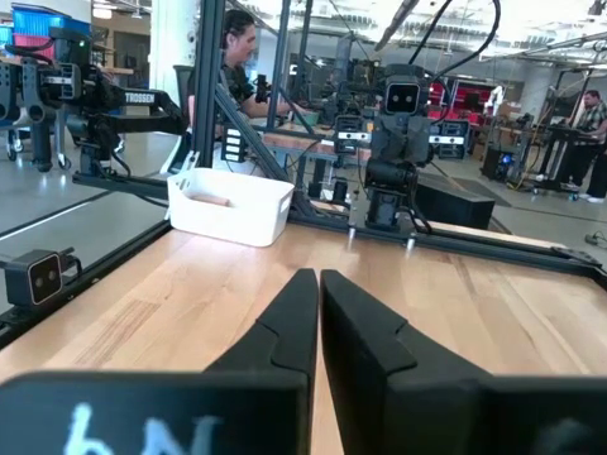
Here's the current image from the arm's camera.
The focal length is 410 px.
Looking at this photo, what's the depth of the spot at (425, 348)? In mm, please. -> roughly 68mm
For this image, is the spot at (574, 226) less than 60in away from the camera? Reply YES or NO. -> NO
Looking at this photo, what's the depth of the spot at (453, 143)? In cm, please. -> roughly 61.3cm
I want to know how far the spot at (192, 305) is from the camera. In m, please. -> roughly 0.460m
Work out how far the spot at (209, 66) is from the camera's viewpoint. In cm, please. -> roughly 65.7cm
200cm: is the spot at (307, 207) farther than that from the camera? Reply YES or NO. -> NO
